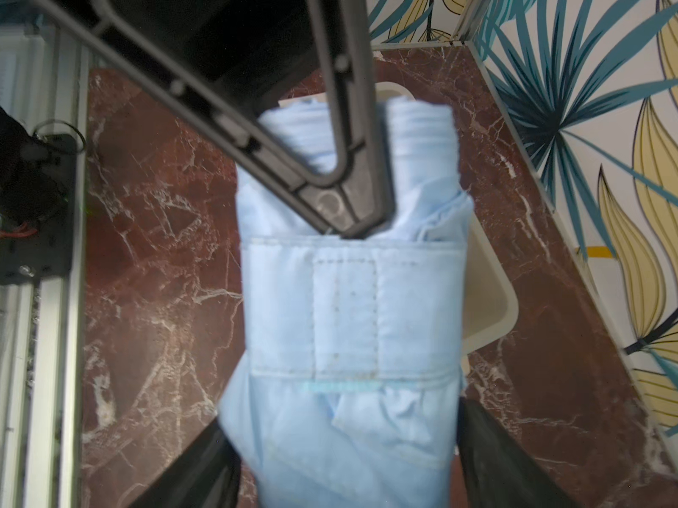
Distance of the spot at pixel (118, 448) from the lens?
A. 325 mm
B. 226 mm
Answer: A.
Could you estimate how far the spot at pixel (639, 100) is from the camera?
A. 154 mm
B. 238 mm
C. 565 mm
D. 367 mm
Answer: D.
Ranking the spot at pixel (559, 219) and the spot at pixel (14, 169) by distance from the camera, which comes out farther?
A. the spot at pixel (559, 219)
B. the spot at pixel (14, 169)
Answer: A.
I want to know how far the spot at pixel (332, 223) is from the camera.
A. 132 mm
B. 70 mm
C. 37 mm
D. 20 mm
Answer: B.
Give the depth of the spot at pixel (534, 319) relative to the camera.
A. 188 mm
B. 419 mm
C. 281 mm
D. 126 mm
Answer: B.
What's the spatial distance between the spot at pixel (118, 448) and the spot at pixel (639, 100)?
A. 1667 mm
B. 761 mm
C. 1126 mm
D. 2469 mm
Answer: B.
What's the straight distance from the spot at pixel (559, 219) over to the spot at pixel (14, 169)?
A. 768 mm
B. 545 mm
C. 387 mm
Answer: A.
What is the distance between the spot at pixel (234, 420) and the spot at pixel (534, 319), measured point to point?
A. 682 mm
B. 981 mm
C. 1412 mm
D. 474 mm
Answer: D.
